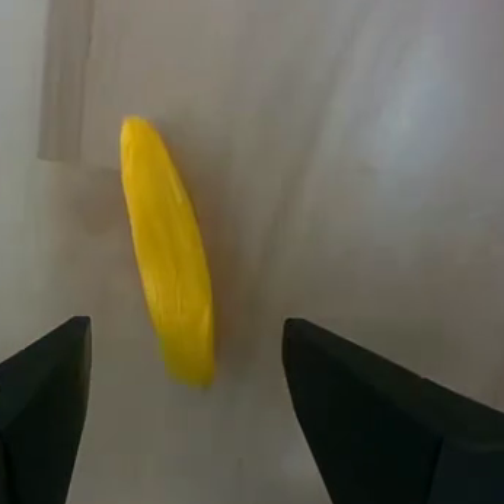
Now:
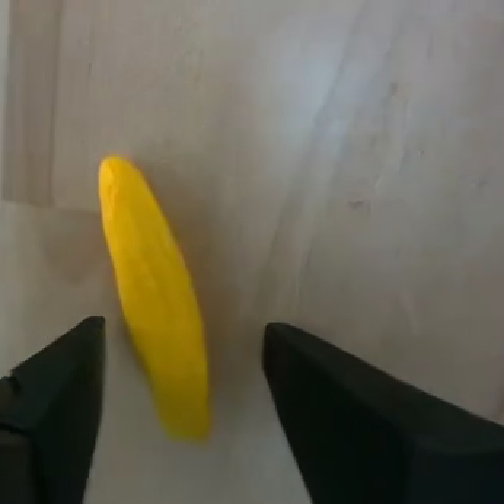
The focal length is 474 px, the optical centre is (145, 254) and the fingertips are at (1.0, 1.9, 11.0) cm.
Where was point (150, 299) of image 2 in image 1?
[162, 253]
